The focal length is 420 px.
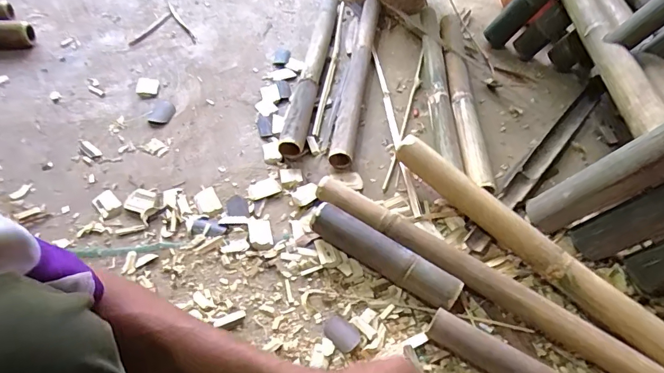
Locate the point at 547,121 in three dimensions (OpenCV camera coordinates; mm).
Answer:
(508, -155, 1010)

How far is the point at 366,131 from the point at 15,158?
0.716 meters

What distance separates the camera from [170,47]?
1.061 m

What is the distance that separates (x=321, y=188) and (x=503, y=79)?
62.2cm

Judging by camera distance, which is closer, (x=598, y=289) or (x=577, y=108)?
(x=598, y=289)

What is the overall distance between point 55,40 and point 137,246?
2.172 ft

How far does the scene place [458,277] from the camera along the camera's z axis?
2.240 feet

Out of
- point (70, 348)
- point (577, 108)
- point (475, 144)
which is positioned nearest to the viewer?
point (70, 348)

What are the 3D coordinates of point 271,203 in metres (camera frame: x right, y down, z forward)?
(-0.116, 0.032, 0.790)

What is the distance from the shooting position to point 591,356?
63.7cm

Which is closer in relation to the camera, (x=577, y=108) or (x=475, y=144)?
(x=475, y=144)

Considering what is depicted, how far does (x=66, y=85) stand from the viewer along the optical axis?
0.922 metres

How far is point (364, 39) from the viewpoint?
3.545 ft

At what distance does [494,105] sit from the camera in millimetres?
1034

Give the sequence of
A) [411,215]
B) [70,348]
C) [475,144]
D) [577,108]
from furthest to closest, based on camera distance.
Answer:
[577,108] → [475,144] → [411,215] → [70,348]

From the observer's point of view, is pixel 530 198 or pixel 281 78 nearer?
pixel 530 198

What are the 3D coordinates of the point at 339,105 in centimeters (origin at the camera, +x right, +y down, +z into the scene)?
(1.6, -18.5, 96.5)

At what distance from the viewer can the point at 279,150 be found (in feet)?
2.780

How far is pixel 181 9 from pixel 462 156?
0.890m

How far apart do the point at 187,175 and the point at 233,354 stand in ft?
1.744

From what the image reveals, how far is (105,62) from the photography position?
0.999 meters

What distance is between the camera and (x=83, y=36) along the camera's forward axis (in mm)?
1059

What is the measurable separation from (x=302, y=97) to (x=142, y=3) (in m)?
0.614
